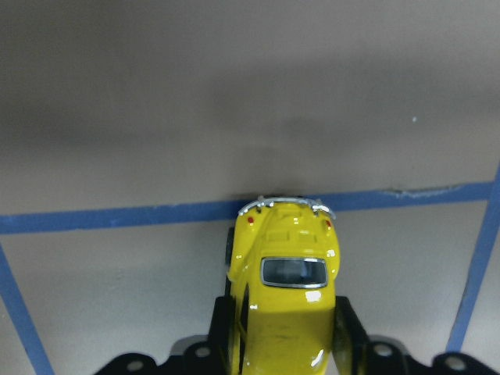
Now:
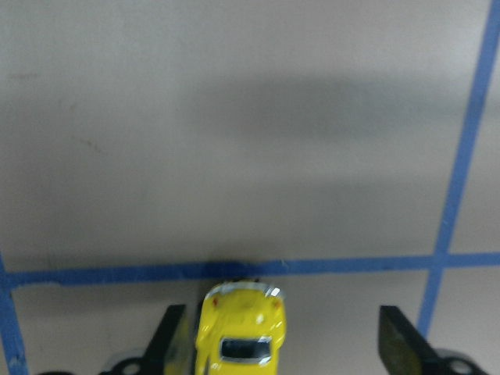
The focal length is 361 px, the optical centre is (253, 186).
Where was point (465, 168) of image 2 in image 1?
out of view
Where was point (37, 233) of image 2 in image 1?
out of view
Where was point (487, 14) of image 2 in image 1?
out of view
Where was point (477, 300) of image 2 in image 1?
out of view
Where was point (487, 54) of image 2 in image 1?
out of view
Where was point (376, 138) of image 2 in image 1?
out of view
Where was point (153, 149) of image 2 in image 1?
out of view
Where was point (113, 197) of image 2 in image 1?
out of view
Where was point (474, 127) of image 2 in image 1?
out of view
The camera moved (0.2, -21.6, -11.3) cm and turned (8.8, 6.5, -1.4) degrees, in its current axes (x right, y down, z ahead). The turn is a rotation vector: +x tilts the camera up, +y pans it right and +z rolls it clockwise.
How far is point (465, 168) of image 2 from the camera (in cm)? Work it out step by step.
Same point in image 1: out of view, so can't triangulate
Depth by eye ≈ 21.4 cm
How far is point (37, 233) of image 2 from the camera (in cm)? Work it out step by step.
Same point in image 1: out of view, so can't triangulate
Depth by eye ≈ 18.9 cm
